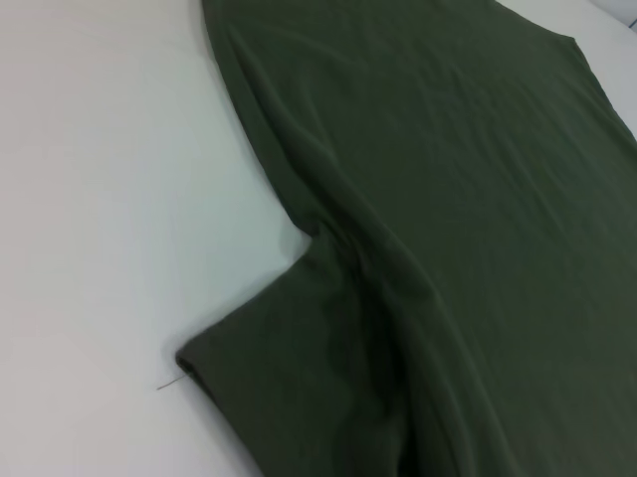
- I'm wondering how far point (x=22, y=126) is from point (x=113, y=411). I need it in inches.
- approximately 4.6 inches
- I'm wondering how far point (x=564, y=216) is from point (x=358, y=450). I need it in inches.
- approximately 11.1 inches
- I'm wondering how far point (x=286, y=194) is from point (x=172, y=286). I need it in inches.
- approximately 3.2 inches
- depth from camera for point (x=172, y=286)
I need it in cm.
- approximately 22.2 centimetres
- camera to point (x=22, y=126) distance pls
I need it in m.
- approximately 0.231 metres
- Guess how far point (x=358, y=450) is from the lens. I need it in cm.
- approximately 22.1 centimetres
